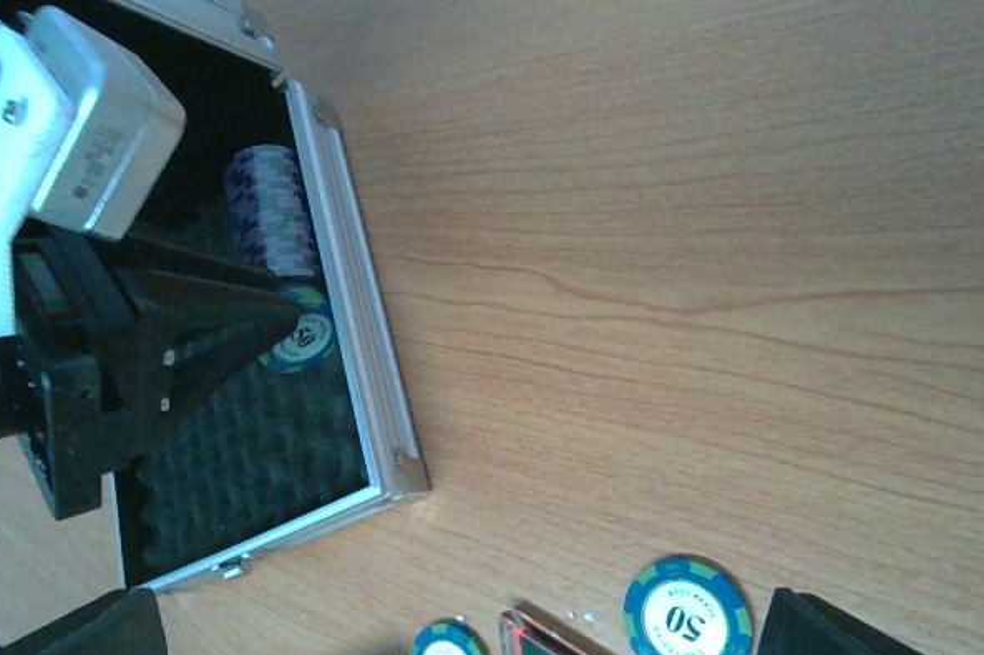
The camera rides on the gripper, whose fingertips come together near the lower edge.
In the direction the gripper is pointing, how far off is the blue disc at pixel (687, 614) in cm? Answer: 8 centimetres
Is the case at pixel (211, 50) positioned to the left or right of the gripper in this frame? Answer: left
Does the blue disc at pixel (687, 614) sit on the left-hand side of the gripper in this picture? Answer: no
If the gripper moves 12 centimetres in the direction it points, is it still short of the case at pixel (211, 50), or not? Answer: yes
